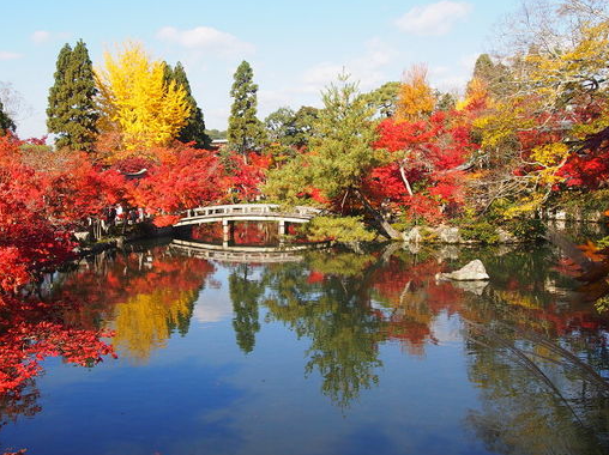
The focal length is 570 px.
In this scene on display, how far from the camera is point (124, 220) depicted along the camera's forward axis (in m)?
28.3

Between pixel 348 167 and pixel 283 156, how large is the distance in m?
15.3

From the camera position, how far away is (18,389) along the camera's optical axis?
9643mm

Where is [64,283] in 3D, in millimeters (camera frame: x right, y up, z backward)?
(-7832, -1816, -18583)

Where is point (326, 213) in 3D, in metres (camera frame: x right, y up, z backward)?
(1.05, 0.65, -26.85)

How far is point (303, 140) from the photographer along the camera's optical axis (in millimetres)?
40689

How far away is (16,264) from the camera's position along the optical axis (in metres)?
11.1

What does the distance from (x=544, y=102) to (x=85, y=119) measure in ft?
79.1

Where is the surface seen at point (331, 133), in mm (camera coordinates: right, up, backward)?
(1155, 4026, -24288)

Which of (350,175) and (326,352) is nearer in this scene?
(326,352)

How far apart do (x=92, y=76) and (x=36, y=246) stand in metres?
22.2

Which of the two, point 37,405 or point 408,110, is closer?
point 37,405

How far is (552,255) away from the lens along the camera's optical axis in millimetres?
22371

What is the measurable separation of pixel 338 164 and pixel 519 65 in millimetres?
8933

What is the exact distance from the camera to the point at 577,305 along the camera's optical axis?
3684mm

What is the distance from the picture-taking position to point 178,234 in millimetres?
31670

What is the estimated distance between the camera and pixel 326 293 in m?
17.4

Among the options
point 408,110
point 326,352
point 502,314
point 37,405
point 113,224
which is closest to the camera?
point 37,405

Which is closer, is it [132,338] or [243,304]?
[132,338]

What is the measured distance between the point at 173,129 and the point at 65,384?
28.5m

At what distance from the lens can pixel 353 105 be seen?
24077mm

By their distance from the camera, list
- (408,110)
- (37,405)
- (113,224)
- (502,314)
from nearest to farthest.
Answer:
(37,405) → (502,314) → (113,224) → (408,110)

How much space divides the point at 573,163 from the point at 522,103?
2.71m
